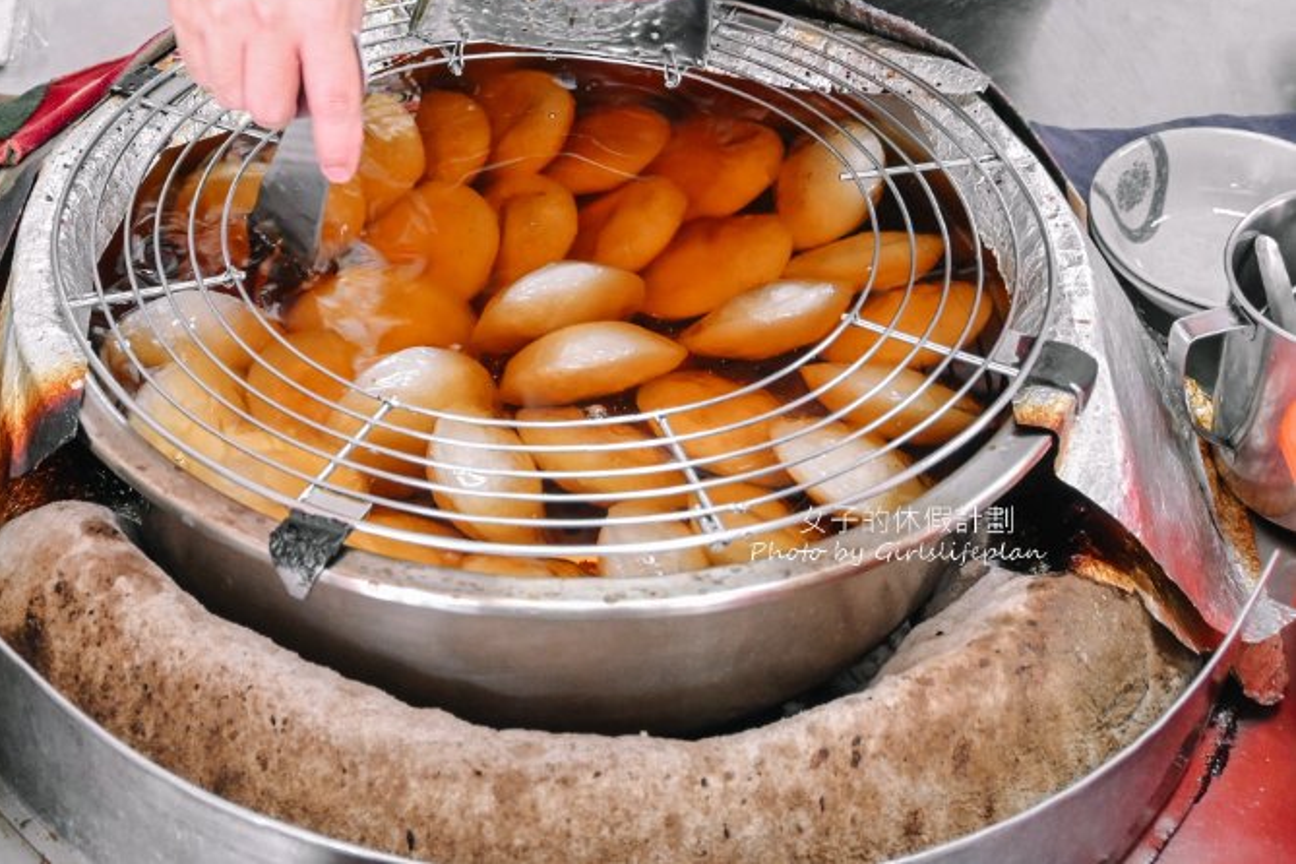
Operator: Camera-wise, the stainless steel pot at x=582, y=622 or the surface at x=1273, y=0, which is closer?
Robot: The stainless steel pot at x=582, y=622 is closer to the camera.
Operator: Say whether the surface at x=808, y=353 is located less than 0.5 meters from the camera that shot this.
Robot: No
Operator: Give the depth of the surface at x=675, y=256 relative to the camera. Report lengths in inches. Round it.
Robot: 39 inches, roughly.
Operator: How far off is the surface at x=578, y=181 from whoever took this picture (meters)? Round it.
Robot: The depth is 1.03 meters.
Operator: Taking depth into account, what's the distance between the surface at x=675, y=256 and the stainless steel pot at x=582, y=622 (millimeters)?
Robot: ~193 millimeters
